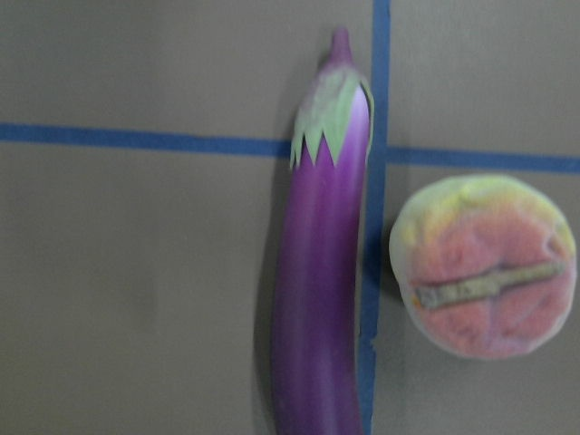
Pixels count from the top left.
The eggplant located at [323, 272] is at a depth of one hundred ninety-three millimetres.
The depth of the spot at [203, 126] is two hundred twenty-seven millimetres.
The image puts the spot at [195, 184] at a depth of two hundred twenty-six millimetres.
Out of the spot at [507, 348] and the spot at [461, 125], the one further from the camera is the spot at [461, 125].
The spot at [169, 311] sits two hundred twenty-two millimetres from the camera.
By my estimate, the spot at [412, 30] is two hundred thirty-four millimetres from the camera.
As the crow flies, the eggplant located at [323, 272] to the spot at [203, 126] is one hundred three millimetres.
